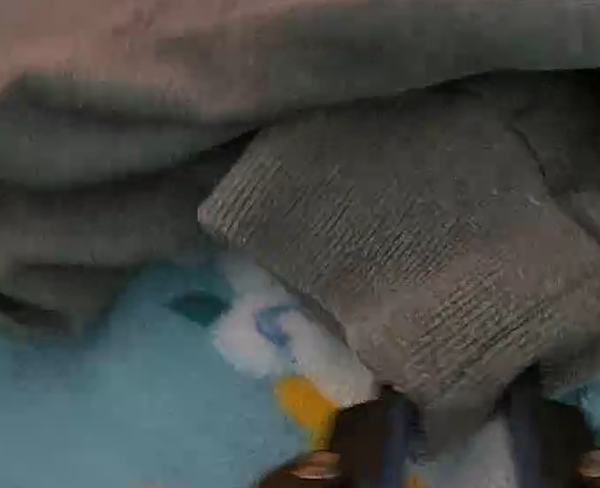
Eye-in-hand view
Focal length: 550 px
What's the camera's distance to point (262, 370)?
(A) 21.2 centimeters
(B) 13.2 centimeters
(B)
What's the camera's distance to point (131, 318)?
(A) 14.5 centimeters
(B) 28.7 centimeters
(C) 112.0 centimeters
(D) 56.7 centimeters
(A)
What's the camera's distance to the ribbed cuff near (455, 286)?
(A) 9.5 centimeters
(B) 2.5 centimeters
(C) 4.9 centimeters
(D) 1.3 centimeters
(A)
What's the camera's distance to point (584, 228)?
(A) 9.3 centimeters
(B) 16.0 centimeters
(A)
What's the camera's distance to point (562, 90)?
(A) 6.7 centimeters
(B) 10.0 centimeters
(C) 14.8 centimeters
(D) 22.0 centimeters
(B)
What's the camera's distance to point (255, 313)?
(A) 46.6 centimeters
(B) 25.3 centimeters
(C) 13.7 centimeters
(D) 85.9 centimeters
(C)
